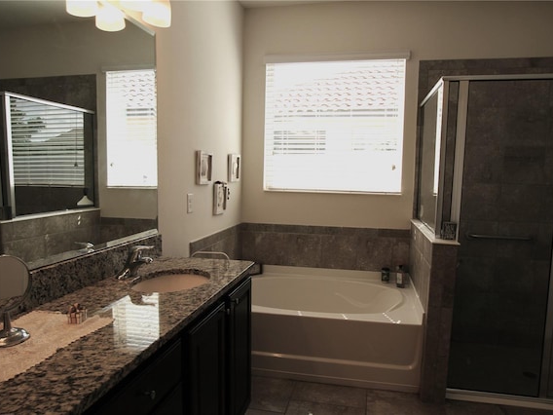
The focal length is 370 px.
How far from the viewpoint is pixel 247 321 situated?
1934 millimetres

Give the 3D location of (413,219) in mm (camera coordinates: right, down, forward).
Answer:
(1161, 103, 3141)

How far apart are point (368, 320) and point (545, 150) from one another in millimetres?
1601

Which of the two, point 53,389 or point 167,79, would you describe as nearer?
point 53,389

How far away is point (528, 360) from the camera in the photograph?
2495mm

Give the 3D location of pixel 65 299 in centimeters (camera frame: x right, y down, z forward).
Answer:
(-77, 34, 137)

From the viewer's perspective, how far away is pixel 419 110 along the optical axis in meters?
3.11

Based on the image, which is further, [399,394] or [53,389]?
[399,394]

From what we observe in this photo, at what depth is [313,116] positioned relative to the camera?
333cm

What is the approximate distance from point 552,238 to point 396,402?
1456mm

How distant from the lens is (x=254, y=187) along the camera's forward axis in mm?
3472

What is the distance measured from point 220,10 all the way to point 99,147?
1694 millimetres

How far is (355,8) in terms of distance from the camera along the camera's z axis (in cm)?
316

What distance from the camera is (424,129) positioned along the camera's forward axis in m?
2.96

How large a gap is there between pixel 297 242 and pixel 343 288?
22.8 inches

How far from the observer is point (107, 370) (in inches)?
34.6

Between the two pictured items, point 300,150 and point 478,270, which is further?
point 300,150

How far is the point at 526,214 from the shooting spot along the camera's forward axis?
2501 millimetres

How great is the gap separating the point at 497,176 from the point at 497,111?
1.46ft

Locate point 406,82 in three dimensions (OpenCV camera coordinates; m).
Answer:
(1.09, -1.05, 3.12)

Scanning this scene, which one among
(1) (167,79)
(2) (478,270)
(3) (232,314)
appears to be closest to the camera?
(3) (232,314)

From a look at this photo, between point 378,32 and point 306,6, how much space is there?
667 mm

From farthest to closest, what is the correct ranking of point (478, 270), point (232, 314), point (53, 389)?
point (478, 270) → point (232, 314) → point (53, 389)
